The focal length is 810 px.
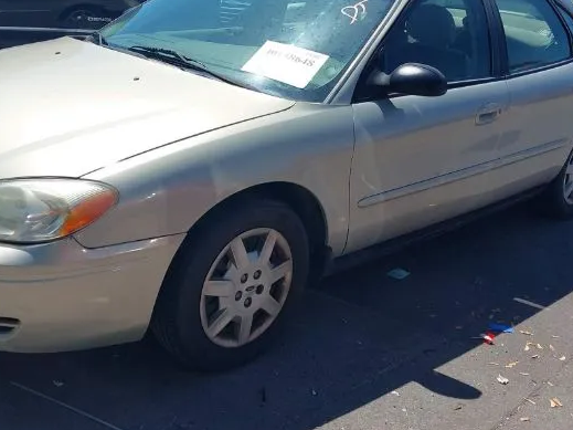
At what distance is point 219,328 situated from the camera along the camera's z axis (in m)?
3.11

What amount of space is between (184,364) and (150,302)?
15.3 inches

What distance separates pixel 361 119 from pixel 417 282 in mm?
1264

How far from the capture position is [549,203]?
536cm

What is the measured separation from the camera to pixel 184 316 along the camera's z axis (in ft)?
9.61

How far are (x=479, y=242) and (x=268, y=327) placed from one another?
6.89 feet

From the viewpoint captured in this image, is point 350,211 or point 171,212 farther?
point 350,211

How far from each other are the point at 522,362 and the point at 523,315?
1.61 feet

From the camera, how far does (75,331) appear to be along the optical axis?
8.89ft

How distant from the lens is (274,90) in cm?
335

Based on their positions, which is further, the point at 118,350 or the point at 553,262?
the point at 553,262

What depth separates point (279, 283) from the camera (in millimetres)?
3314

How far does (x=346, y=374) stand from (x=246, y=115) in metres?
1.14

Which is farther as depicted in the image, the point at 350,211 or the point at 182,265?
the point at 350,211

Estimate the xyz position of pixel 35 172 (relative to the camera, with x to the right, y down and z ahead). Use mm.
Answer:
(-827, -137, 2617)

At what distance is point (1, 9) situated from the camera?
5.99 metres

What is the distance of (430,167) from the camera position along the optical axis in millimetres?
3837

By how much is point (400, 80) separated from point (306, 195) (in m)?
0.65

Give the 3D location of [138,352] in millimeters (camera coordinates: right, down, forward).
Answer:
(-603, 557, 3293)

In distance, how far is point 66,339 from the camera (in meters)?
2.72

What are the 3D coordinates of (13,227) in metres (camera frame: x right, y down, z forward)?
(-0.88, 0.04, 2.56)

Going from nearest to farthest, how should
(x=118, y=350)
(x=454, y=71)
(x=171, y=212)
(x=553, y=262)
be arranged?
(x=171, y=212) → (x=118, y=350) → (x=454, y=71) → (x=553, y=262)

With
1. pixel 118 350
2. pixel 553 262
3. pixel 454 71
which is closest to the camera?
pixel 118 350
